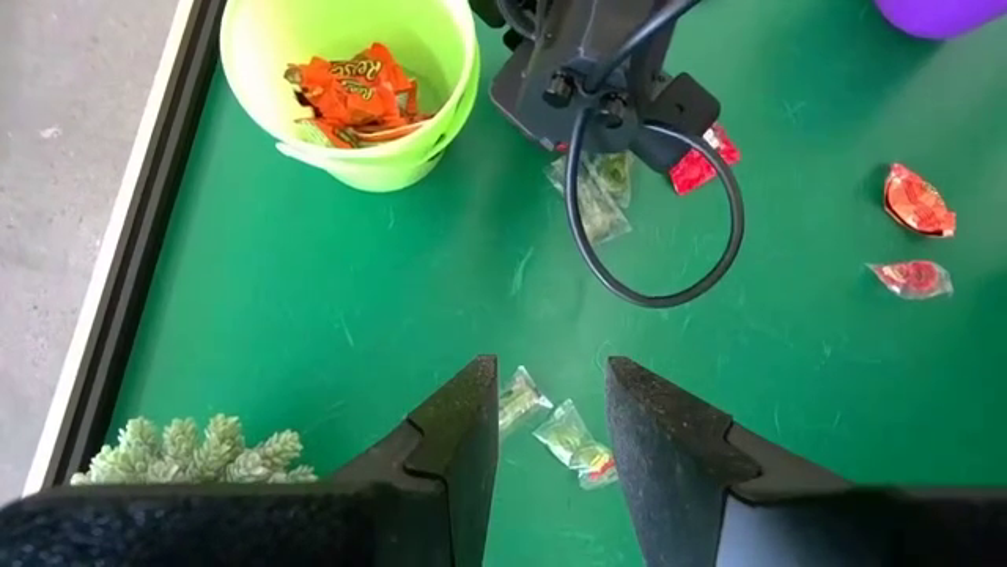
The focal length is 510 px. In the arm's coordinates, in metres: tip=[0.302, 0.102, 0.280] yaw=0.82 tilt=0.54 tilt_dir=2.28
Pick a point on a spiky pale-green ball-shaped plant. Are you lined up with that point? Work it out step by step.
Spiky pale-green ball-shaped plant: pixel (154, 457)
Where the gripper would land: (499, 385)
Gap right in the picture ≈ -0.189 m
Gap up in the picture ≈ -0.039 m
Picture right, in the arm's axes = (cos(yaw), sin(yaw)) = (cos(0.82), sin(0.82)) = (0.682, 0.731)
Picture up, in the arm's axes = (-sin(yaw), cos(yaw)) = (-0.731, 0.682)
Move = gap right × picture right + gap up × picture up = -0.189 × (0.682, 0.731) + (-0.039) × (-0.731, 0.682) = (-0.100, -0.165) m
Target = tip + move = (0.302, 0.102) + (-0.100, -0.165) = (0.202, -0.063) m
Distance to move = √((-0.100)² + (-0.165)²) = 0.193 m
Lined up (within 0.02 m)? 0.193 ≥ 0.02, so no
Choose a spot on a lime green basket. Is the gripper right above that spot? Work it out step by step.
Lime green basket: pixel (274, 32)
Where the gripper would land: (499, 385)
Gap right in the picture ≈ -0.151 m
Gap up in the picture ≈ 0.225 m
Picture right, in the arm's axes = (cos(yaw), sin(yaw)) = (cos(0.82), sin(0.82)) = (0.682, 0.731)
Picture up, in the arm's axes = (-sin(yaw), cos(yaw)) = (-0.731, 0.682)
Move = gap right × picture right + gap up × picture up = -0.151 × (0.682, 0.731) + 0.225 × (-0.731, 0.682) = (-0.267, 0.043) m
Target = tip + move = (0.302, 0.102) + (-0.267, 0.043) = (0.035, 0.145) m
Distance to move = √((-0.267)² + 0.043²) = 0.270 m
Lined up (within 0.02 m)? 0.270 ≥ 0.02, so no
